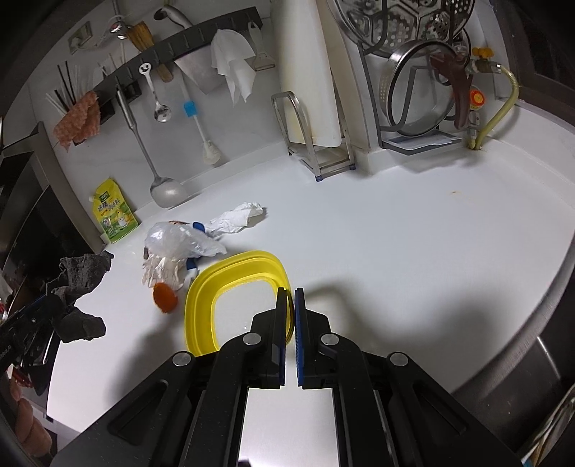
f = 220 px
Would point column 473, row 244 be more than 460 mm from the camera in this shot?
no
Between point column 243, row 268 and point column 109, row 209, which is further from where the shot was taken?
point column 109, row 209
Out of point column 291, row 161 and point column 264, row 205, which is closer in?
point column 264, row 205
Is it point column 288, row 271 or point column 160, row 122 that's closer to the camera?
point column 288, row 271
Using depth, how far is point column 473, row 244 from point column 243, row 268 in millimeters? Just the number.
241
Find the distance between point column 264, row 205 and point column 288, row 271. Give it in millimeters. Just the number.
167
